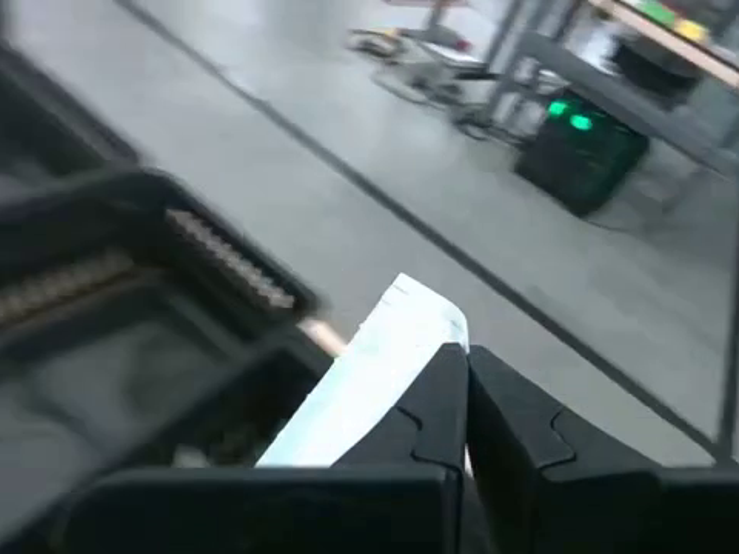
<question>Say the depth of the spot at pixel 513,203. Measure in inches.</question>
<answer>83.9 in.</answer>
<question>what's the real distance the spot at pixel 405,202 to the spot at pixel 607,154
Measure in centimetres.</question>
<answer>90.6 cm.</answer>
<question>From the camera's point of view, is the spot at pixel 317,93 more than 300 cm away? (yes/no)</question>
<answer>No.</answer>
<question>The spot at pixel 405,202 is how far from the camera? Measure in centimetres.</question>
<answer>188.5 cm.</answer>
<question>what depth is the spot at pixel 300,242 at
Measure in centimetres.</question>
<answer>156.5 cm.</answer>
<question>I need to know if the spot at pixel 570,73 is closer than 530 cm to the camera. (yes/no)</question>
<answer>Yes.</answer>
